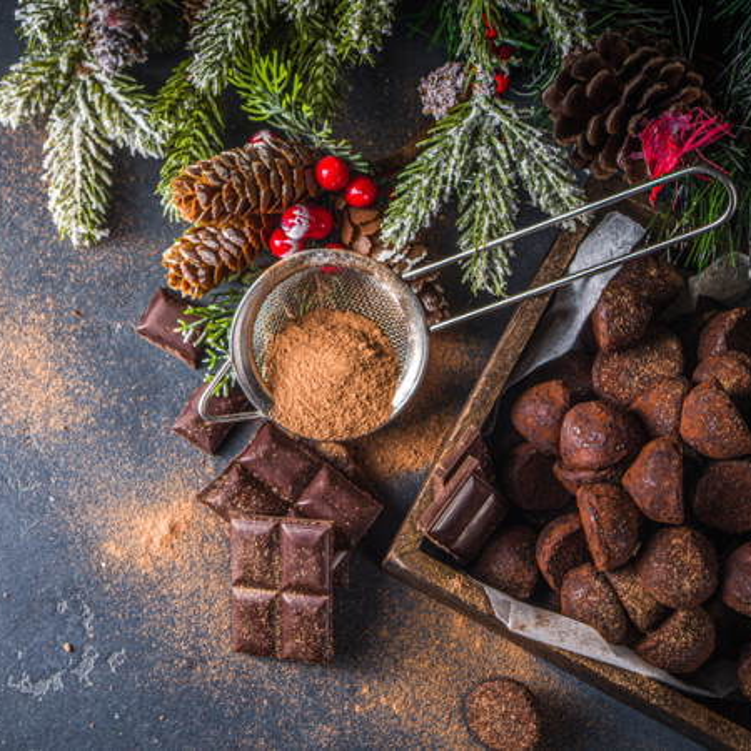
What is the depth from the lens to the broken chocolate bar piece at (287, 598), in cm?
48.7
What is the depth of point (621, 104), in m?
0.41
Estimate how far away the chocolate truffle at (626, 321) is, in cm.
44.6
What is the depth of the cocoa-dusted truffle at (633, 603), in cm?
44.3
